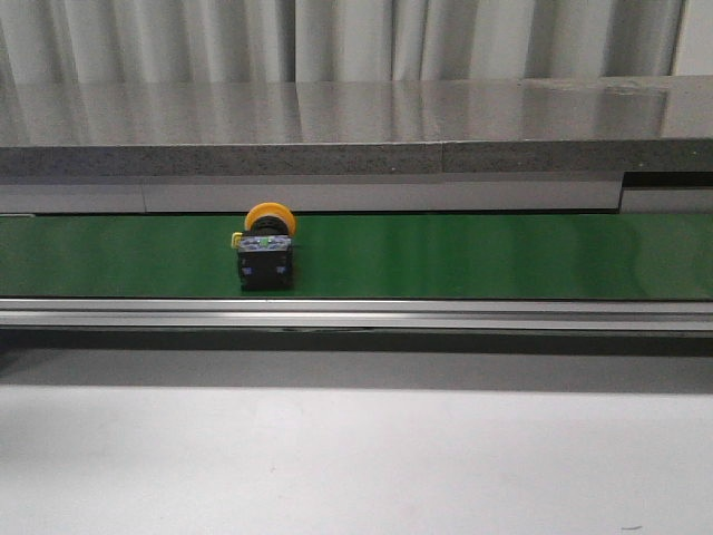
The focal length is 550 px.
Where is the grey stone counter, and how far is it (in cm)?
(401, 146), 64.3 cm
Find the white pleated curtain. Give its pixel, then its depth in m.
(42, 41), 1.272 m
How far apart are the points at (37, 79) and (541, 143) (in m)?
1.19
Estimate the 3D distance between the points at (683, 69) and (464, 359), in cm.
110.5
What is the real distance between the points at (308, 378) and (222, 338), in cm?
9.0
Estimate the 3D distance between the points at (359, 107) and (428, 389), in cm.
97.7
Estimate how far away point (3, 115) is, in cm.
134.9
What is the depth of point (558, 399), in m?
0.36
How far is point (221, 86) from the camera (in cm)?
124.6
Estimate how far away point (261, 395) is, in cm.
37.3
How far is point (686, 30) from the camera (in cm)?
114.8
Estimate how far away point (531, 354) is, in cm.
40.9
